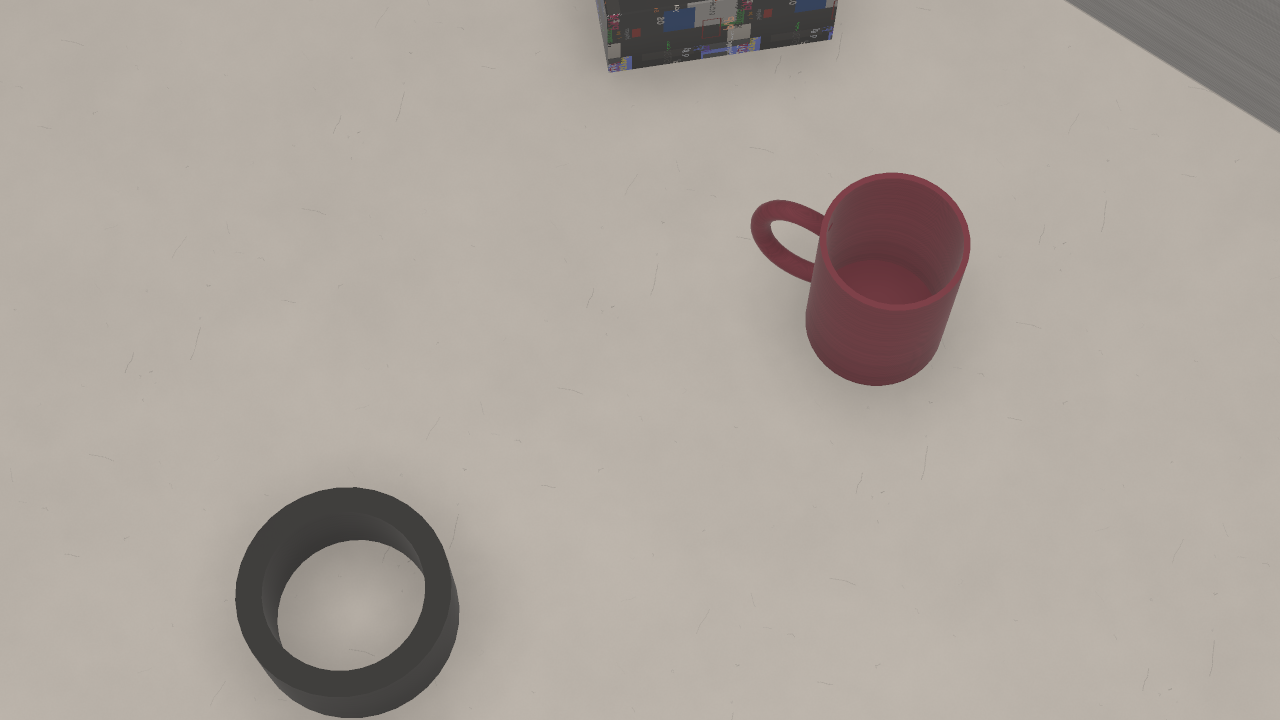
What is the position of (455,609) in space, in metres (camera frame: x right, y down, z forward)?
(-0.088, 0.119, 1.065)

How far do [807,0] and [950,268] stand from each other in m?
0.167

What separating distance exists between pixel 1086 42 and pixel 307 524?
48.6 centimetres

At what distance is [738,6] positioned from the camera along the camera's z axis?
1.145m

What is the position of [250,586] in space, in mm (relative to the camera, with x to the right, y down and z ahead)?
(-181, 105, 1042)

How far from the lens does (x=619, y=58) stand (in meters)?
1.176

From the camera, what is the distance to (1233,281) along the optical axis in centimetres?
114.7

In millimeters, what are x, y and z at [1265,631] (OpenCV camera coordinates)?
(302, 131, 1083)

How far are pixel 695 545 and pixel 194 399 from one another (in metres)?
0.262

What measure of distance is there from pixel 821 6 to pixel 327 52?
264 mm

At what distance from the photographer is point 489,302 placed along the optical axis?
3.753 feet

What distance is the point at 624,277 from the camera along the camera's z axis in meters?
1.149

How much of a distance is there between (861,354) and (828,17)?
195mm

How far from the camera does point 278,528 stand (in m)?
1.052

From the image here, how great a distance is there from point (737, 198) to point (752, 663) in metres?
0.246

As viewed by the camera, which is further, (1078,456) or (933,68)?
(933,68)

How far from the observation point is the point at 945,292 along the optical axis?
40.75 inches

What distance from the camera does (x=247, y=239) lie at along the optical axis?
115.6 cm

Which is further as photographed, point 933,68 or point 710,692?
point 933,68

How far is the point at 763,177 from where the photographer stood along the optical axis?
1168 millimetres
